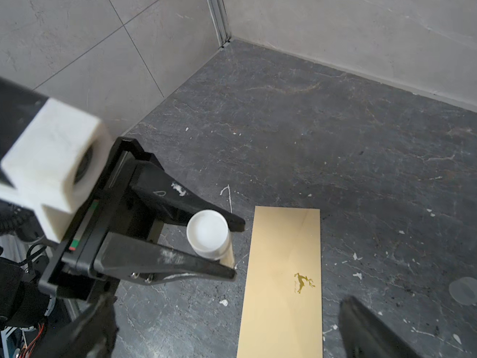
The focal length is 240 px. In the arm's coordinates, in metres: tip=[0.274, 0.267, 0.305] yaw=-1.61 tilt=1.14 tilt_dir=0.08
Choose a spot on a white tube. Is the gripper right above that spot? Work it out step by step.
White tube: pixel (208, 232)
Spot straight below the gripper: (279, 348)
Gap right in the image ≈ -0.016 m
Gap up in the image ≈ 0.039 m
Image right, in the arm's axes = (cos(yaw), sin(yaw)) = (cos(-1.61), sin(-1.61)) = (-0.039, -0.999)
Image up, in the arm's axes = (-sin(yaw), cos(yaw)) = (0.999, -0.039)
Move = gap right · image right + gap up · image up = -0.016 · (-0.039, -0.999) + 0.039 · (0.999, -0.039) = (0.040, 0.014) m
Goal = tip + move = (0.274, 0.267) + (0.040, 0.014) = (0.314, 0.281) m
Length of the move = √(0.040² + 0.014²) = 0.042 m
Lined up (within 0.02 m)? 0.042 ≥ 0.02, so no
